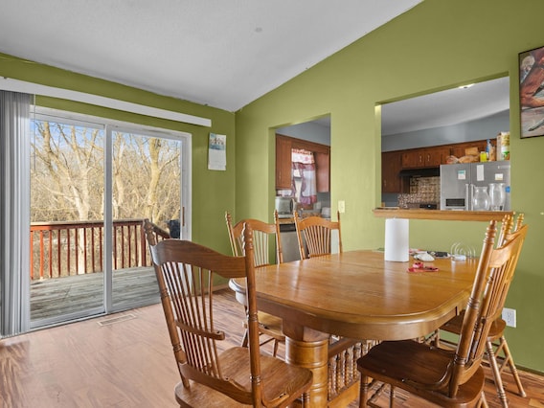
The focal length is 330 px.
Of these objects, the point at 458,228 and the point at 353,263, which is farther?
the point at 458,228

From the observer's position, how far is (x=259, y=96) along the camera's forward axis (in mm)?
4247

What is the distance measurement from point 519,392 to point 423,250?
3.36 ft

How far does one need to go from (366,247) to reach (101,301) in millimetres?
3043

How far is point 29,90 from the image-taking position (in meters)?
2.78

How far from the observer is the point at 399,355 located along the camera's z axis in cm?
141

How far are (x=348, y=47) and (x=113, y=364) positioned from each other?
3.50 meters

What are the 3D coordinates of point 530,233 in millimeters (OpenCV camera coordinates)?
(1810, 205, 2337)

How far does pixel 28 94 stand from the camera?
2807 mm

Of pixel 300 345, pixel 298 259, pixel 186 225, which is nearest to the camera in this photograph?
pixel 300 345

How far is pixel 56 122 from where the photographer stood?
3.12 meters

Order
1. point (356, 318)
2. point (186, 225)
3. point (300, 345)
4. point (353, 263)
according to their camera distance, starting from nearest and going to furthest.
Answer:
point (356, 318)
point (300, 345)
point (353, 263)
point (186, 225)

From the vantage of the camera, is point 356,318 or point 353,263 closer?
point 356,318

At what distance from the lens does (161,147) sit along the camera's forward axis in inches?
153

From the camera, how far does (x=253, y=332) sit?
3.12ft

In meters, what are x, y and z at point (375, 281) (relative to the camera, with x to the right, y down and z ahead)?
(0.48, 0.36, 1.52)

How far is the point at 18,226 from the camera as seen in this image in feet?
9.03

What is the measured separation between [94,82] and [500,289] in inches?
144

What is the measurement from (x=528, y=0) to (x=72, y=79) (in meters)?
3.78

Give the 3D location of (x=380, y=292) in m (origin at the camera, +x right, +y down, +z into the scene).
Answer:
(0.44, 0.36, 1.32)

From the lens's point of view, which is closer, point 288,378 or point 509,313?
point 288,378

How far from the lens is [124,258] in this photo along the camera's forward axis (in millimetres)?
4665

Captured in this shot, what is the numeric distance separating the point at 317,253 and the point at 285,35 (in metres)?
2.00
